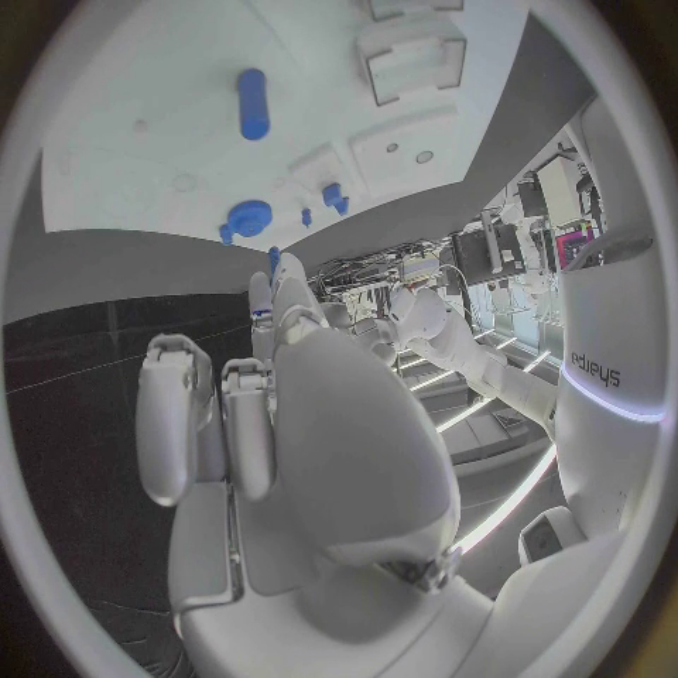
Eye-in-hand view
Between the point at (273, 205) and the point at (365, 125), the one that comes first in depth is the point at (365, 125).
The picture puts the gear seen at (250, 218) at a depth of 0.215 m.
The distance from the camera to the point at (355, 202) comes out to 0.268 m.
